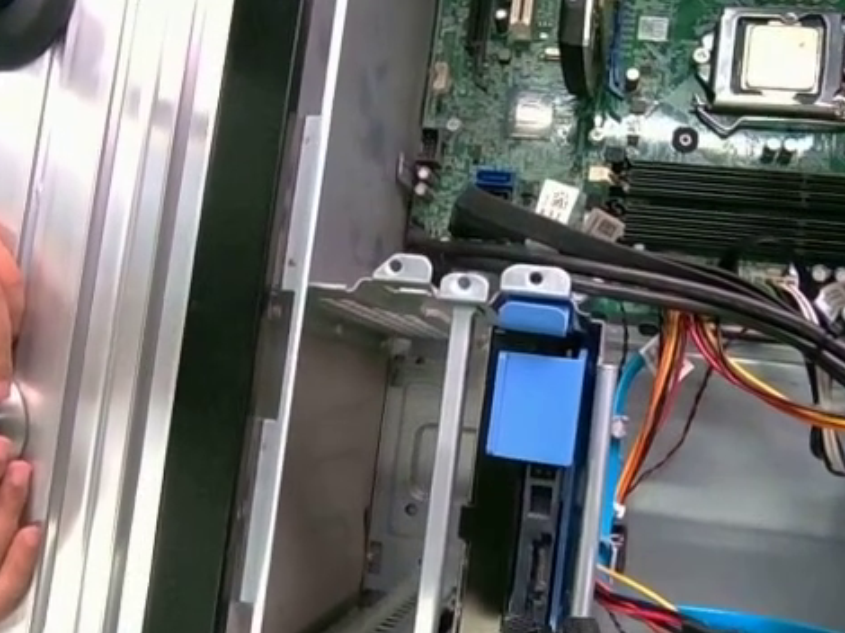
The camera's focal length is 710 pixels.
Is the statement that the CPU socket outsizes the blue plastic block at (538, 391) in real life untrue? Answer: no
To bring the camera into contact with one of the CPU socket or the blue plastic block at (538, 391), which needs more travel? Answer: the CPU socket
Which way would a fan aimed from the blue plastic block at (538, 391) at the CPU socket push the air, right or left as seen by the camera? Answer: right
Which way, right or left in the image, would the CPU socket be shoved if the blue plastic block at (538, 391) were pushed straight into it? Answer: right
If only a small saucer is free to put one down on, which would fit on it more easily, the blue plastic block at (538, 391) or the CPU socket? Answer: the blue plastic block
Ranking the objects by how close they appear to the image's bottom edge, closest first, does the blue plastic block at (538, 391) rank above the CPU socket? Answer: yes
